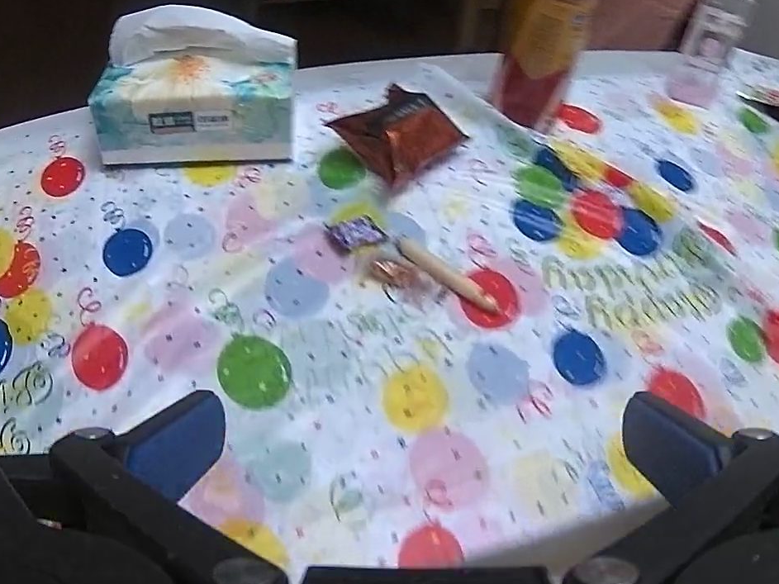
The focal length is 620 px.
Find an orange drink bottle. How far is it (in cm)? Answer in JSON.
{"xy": [543, 30], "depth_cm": 47.7}
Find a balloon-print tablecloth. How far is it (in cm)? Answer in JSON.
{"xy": [358, 377], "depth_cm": 37.0}
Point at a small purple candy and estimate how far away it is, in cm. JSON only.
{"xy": [355, 235], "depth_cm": 43.4}
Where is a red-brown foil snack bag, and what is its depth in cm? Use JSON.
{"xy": [399, 134], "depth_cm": 45.5}
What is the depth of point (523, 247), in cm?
46.2
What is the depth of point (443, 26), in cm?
201.6
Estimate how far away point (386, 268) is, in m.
0.429
